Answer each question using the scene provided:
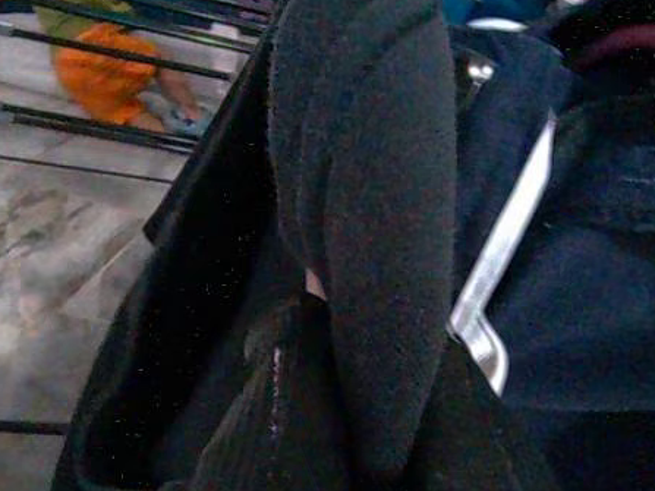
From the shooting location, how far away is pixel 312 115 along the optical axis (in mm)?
65

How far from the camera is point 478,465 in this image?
0.188ft

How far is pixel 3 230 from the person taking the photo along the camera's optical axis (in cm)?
98.6

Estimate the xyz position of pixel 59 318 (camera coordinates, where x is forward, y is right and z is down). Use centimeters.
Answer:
(90.7, -42.1, 11.5)

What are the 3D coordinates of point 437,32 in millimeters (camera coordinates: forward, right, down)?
(65, 12, -22)

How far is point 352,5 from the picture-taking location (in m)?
0.065

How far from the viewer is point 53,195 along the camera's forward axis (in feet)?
3.542

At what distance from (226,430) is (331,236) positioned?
2.3 cm

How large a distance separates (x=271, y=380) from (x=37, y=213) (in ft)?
3.615

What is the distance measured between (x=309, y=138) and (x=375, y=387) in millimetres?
28

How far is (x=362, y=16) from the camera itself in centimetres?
6.4

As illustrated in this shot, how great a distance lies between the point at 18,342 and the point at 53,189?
341mm

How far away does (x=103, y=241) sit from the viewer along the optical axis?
104.3 cm

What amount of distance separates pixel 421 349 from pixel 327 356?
1.2cm

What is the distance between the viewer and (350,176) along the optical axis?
2.40 inches

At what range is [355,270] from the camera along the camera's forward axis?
0.199 ft

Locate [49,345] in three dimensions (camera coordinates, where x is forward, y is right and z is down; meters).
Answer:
(0.874, -0.423, 0.151)
